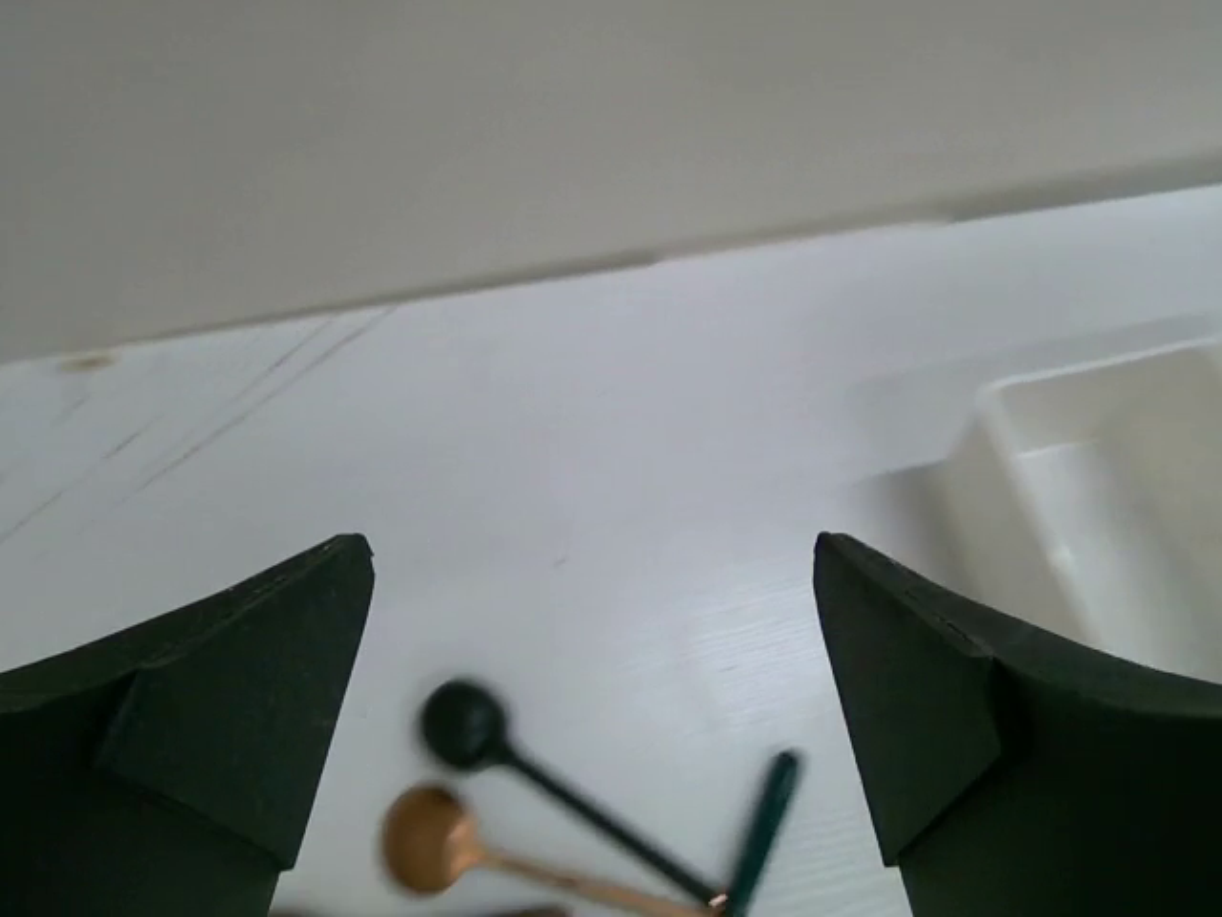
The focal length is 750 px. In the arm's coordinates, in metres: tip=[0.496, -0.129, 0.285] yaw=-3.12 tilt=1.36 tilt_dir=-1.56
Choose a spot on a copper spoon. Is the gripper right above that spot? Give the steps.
Copper spoon: at (430, 839)
Spot straight below the gripper: (582, 731)
Offset right in the image ≈ -0.071 m
Offset up in the image ≈ -0.051 m
Image right, in the arm's axes = (cos(yaw), sin(yaw)) = (cos(-3.12), sin(-3.12)) = (-1.000, -0.022)
Image up, in the arm's axes = (-sin(yaw), cos(yaw)) = (0.022, -1.000)
Move = offset right · image right + offset up · image up = -0.071 · (-1.000, -0.022) + (-0.051) · (0.022, -1.000) = (0.070, 0.053) m
Target = tip + move = (0.496, -0.129) + (0.070, 0.053) = (0.566, -0.076) m
Distance to move = √(0.070² + 0.053²) = 0.088 m
Lined up (within 0.02 m)? 0.088 ≥ 0.02, so no
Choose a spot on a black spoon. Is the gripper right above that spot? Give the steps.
Black spoon: at (464, 721)
Spot straight below the gripper: (582, 731)
Offset right in the image ≈ -0.058 m
Offset up in the image ≈ 0.001 m
Image right, in the arm's axes = (cos(yaw), sin(yaw)) = (cos(-3.12), sin(-3.12)) = (-1.000, -0.022)
Image up, in the arm's axes = (-sin(yaw), cos(yaw)) = (0.022, -1.000)
Move = offset right · image right + offset up · image up = -0.058 · (-1.000, -0.022) + 0.001 · (0.022, -1.000) = (0.058, 0.000) m
Target = tip + move = (0.496, -0.129) + (0.058, 0.000) = (0.554, -0.129) m
Distance to move = √(0.058² + 0.000²) = 0.058 m
Lined up (within 0.02 m)? 0.058 ≥ 0.02, so no
